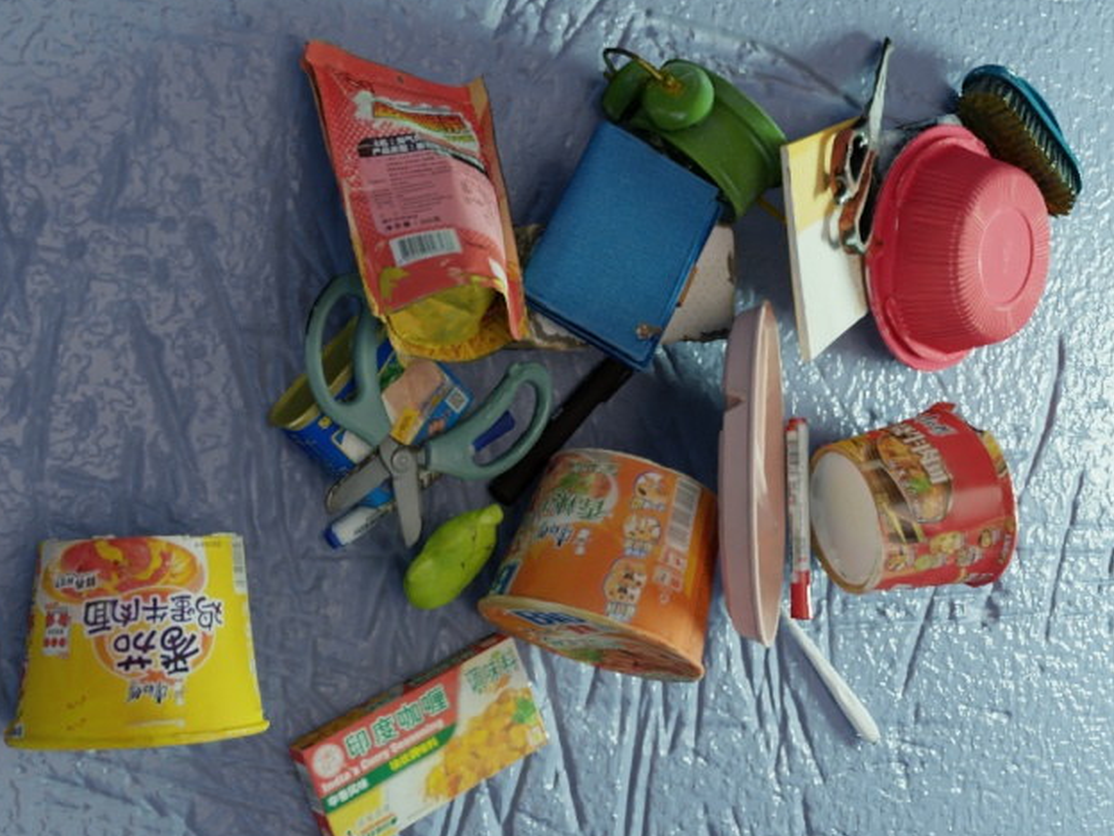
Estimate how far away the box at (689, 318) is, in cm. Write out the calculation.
Opposite edges: (518, 248), (735, 248)
Actual span across the line of sight ≈ 14.6 cm
Span in pixels = 735 - 518 = 217 px
Focal length ≈ 1640 px
Distance = focal length * actual span / span in pixels = 1640 * 14.6 / 217 = 110.3 cm
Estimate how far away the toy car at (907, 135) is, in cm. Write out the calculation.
Opposite edges: (875, 170), (957, 115)
Actual span across the line of sight ≈ 7.7 cm
Span in pixels = sqrt((957 - 875)^2 + (170 - 115)^2) = 99 px
Distance = focal length * actual span / span in pixels = 1640 * 7.7 / 99 = 127.6 cm
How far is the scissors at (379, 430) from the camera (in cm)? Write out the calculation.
Opposite edges: (306, 326), (543, 432)
Actual span across the line of sight ≈ 15.7 cm
Span in pixels = sqrt((543 - 306)^2 + (432 - 326)^2) = 260 px
Distance = focal length * actual span / span in pixels = 1640 * 15.7 / 260 = 99.0 cm
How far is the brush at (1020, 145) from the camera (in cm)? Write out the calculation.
Opposite edges: (965, 74), (1081, 191)
Actual span across the line of sight ≈ 13.3 cm
Span in pixels = sqrt((1081 - 965)^2 + (191 - 74)^2) = 165 px
Distance = focal length * actual span / span in pixels = 1640 * 13.3 / 165 = 132.2 cm
